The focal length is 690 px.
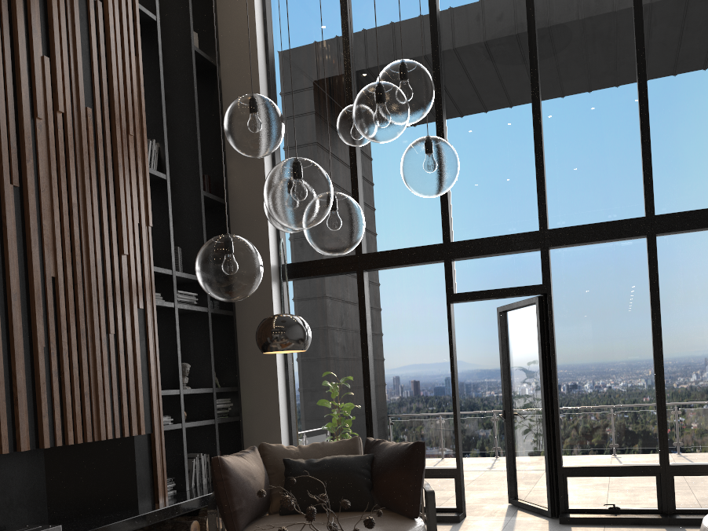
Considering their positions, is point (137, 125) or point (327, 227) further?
point (137, 125)

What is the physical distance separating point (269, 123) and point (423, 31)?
14.7 ft

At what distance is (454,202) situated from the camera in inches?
255

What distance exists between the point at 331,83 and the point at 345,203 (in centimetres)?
475

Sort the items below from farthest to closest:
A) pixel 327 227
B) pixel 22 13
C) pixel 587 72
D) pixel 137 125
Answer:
1. pixel 587 72
2. pixel 137 125
3. pixel 22 13
4. pixel 327 227

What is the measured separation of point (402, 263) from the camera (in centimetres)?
648

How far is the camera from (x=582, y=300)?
234 inches

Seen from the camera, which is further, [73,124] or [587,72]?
[587,72]

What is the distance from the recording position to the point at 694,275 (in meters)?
5.65

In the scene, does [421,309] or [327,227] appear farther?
[421,309]

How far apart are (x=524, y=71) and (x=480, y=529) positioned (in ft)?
13.2

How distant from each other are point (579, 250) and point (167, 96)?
4056mm

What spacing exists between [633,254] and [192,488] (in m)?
4.28

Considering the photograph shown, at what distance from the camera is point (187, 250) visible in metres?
6.59

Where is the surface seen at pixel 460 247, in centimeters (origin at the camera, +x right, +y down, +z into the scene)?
(96, -16, 630)

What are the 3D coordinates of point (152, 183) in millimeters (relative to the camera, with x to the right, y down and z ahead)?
(-1736, -688, 6189)

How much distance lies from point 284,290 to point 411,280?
4.26 feet

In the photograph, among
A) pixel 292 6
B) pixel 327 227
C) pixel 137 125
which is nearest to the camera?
pixel 327 227

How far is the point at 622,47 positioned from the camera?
20.2ft

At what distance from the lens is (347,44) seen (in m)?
6.99

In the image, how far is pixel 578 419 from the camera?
580 centimetres

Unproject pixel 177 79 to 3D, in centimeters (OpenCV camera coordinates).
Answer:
(-164, -170, 686)

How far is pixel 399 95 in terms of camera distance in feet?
7.54
